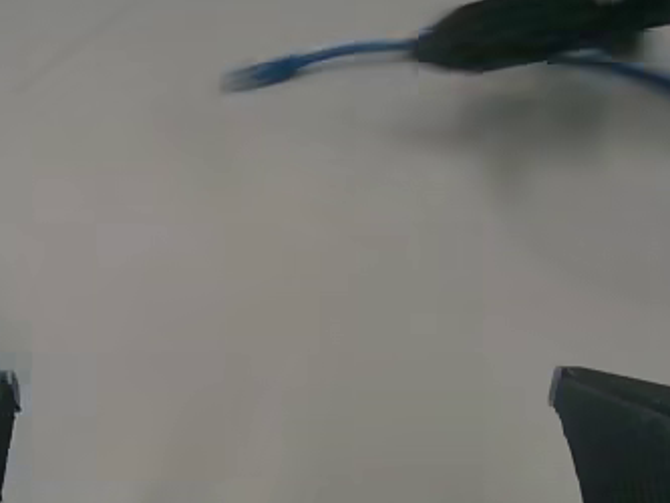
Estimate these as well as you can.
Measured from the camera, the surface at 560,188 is 33.2 centimeters away.
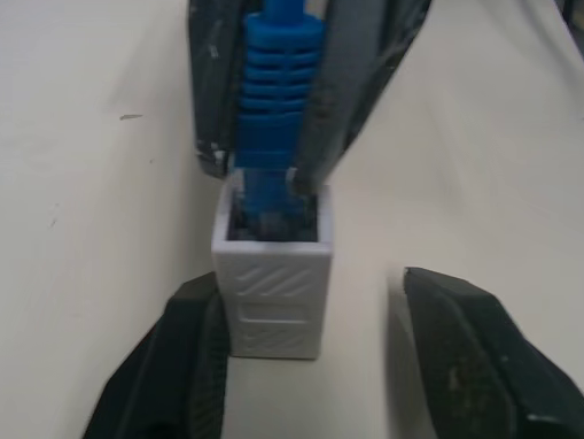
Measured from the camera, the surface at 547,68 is 18.0 centimeters away.
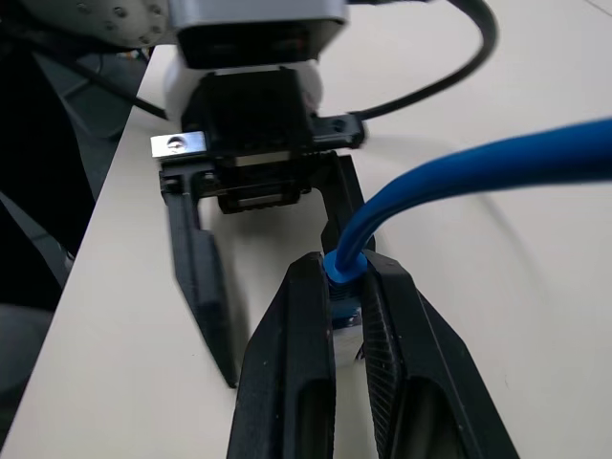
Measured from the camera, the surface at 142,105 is 20.8 centimeters away.
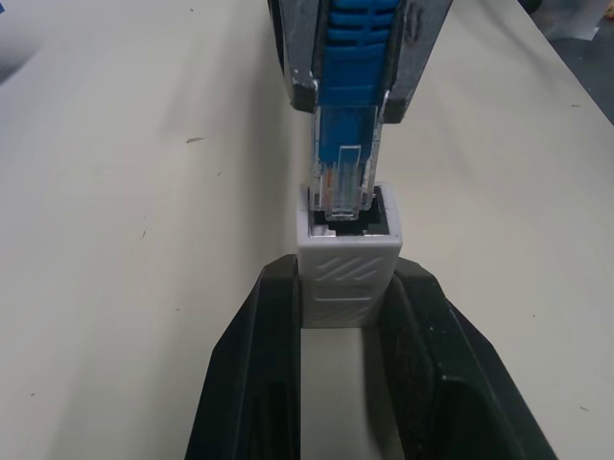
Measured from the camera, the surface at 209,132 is 15.4 centimeters away.
